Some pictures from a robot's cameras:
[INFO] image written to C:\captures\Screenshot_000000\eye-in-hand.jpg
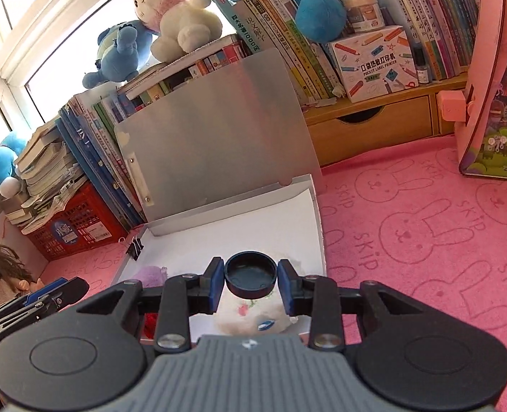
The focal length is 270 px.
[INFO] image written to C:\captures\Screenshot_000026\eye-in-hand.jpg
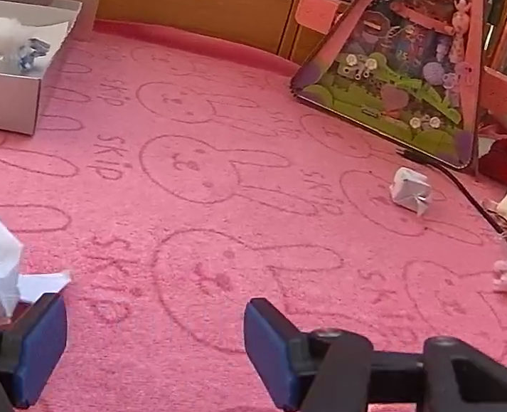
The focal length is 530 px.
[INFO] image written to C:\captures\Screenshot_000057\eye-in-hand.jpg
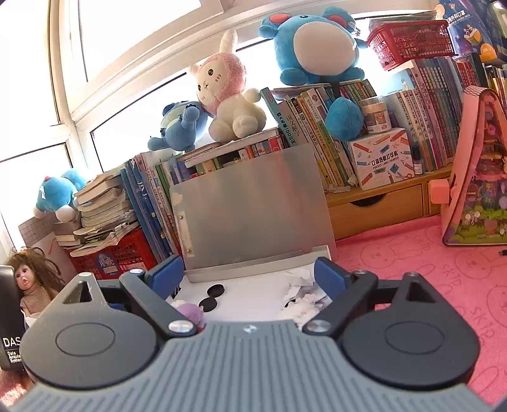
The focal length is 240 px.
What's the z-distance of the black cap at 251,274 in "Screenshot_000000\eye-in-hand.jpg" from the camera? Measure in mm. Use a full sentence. Looking through the camera, the black cap at 251,274 in "Screenshot_000000\eye-in-hand.jpg" is about 145 millimetres away.
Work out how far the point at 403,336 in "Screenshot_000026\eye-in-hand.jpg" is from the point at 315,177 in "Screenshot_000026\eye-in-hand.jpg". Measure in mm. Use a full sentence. distance from the point at 403,336 in "Screenshot_000026\eye-in-hand.jpg" to the point at 315,177 in "Screenshot_000026\eye-in-hand.jpg" is roughly 149 millimetres
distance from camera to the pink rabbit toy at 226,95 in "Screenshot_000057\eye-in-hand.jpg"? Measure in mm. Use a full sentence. The distance between the lens and the pink rabbit toy at 226,95 in "Screenshot_000057\eye-in-hand.jpg" is 497 millimetres.
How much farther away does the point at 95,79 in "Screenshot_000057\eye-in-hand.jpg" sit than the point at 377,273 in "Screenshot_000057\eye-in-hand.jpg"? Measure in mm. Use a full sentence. Measured from the camera, the point at 95,79 in "Screenshot_000057\eye-in-hand.jpg" sits behind the point at 377,273 in "Screenshot_000057\eye-in-hand.jpg" by 285 millimetres.
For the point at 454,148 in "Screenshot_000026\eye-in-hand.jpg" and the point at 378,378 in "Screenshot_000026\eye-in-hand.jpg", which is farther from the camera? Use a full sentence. Comparing the point at 454,148 in "Screenshot_000026\eye-in-hand.jpg" with the point at 378,378 in "Screenshot_000026\eye-in-hand.jpg", the object at greater depth is the point at 454,148 in "Screenshot_000026\eye-in-hand.jpg".
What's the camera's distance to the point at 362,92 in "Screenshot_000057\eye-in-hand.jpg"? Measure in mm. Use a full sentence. The depth at the point at 362,92 in "Screenshot_000057\eye-in-hand.jpg" is 407 millimetres.
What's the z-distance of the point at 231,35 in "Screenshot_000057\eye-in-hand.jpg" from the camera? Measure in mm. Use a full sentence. The range from the camera to the point at 231,35 in "Screenshot_000057\eye-in-hand.jpg" is 500 millimetres.
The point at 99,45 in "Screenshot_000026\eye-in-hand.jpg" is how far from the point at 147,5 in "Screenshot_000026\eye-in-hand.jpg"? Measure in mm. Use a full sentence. The point at 147,5 in "Screenshot_000026\eye-in-hand.jpg" and the point at 99,45 in "Screenshot_000026\eye-in-hand.jpg" sit about 79 millimetres from each other.
